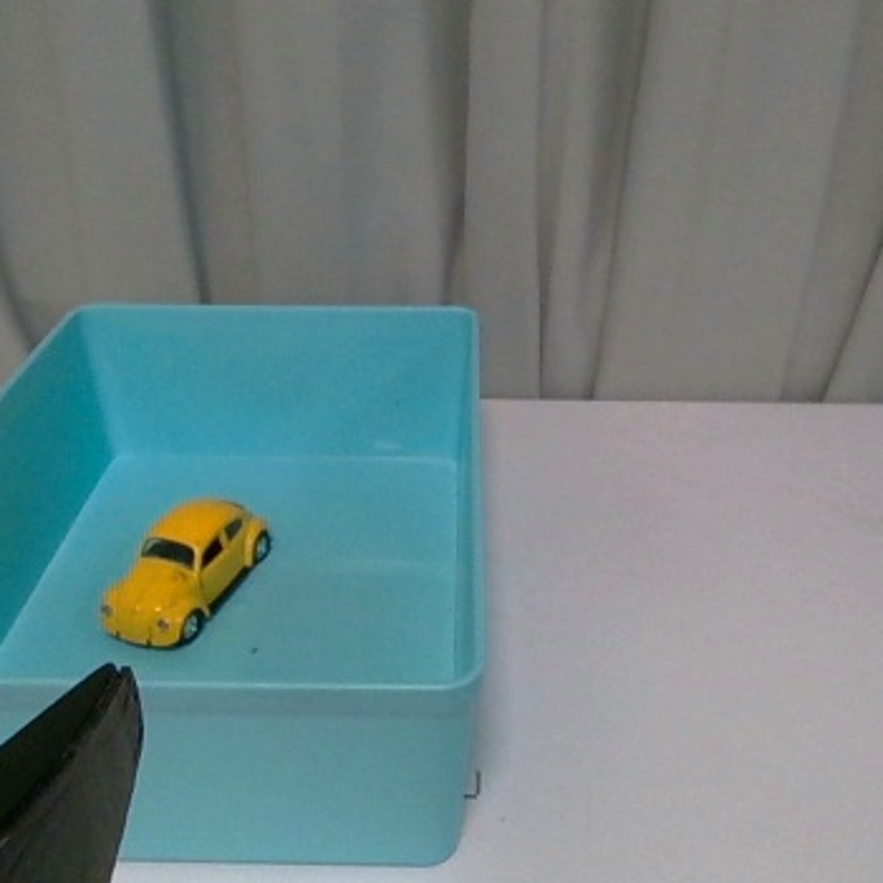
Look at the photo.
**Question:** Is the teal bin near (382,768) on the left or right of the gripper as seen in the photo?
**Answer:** left

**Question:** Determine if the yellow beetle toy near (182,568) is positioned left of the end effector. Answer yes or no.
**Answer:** yes

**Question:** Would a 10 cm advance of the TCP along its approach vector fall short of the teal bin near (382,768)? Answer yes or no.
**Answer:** yes

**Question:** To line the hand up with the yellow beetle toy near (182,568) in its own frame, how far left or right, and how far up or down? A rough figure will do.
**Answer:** 12 cm to the left, then 20 cm down

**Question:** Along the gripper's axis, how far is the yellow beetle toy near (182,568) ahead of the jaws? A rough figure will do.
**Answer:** 29 cm

